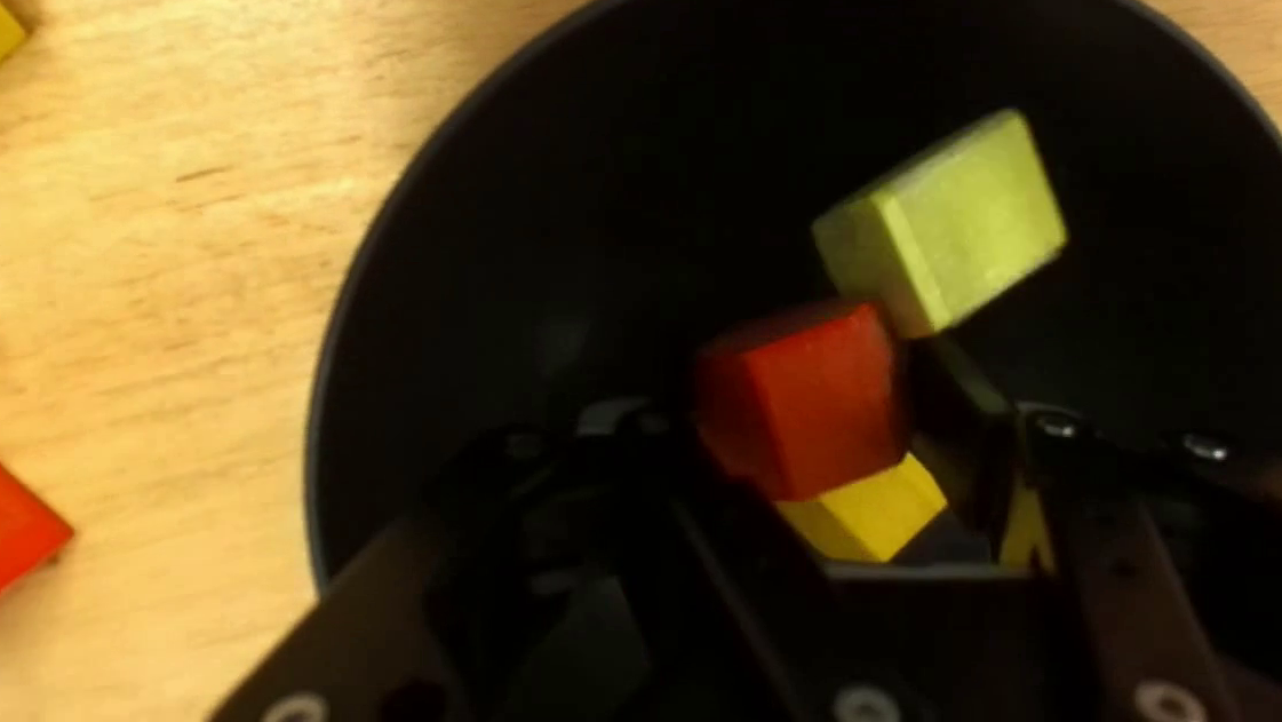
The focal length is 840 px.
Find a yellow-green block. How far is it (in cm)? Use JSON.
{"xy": [947, 231], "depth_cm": 14.8}
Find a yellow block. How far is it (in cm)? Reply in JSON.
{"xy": [870, 514], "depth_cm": 18.3}
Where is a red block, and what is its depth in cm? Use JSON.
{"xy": [799, 399], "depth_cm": 14.9}
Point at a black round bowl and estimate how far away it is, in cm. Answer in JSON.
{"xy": [611, 193], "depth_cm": 17.2}
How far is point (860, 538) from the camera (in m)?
0.18
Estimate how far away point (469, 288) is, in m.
0.15
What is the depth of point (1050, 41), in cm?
13.6
